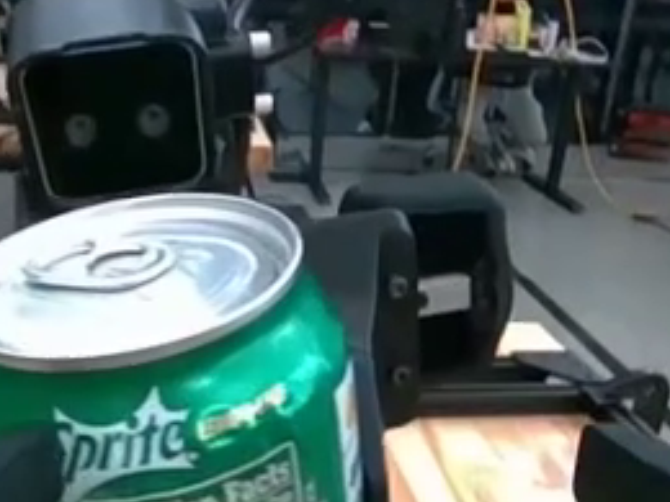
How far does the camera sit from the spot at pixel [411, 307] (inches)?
approx. 8.3 in

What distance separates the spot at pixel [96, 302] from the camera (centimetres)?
approx. 11.7 cm

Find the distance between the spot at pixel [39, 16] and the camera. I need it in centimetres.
approx. 19.8 cm

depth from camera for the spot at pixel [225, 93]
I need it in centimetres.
approx. 21.1 cm

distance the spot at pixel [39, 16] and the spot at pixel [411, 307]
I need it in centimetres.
approx. 11.3 cm

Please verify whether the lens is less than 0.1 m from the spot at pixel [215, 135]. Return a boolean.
false

